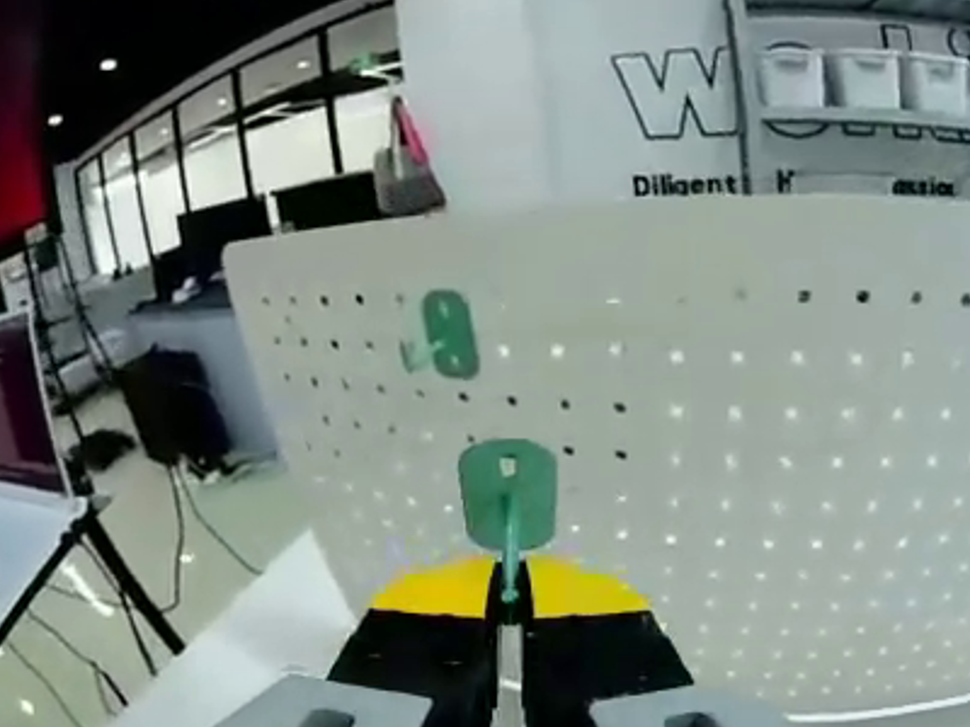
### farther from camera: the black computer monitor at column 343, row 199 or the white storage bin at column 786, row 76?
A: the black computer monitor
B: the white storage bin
A

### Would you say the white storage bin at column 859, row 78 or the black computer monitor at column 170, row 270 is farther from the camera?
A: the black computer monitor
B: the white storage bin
A

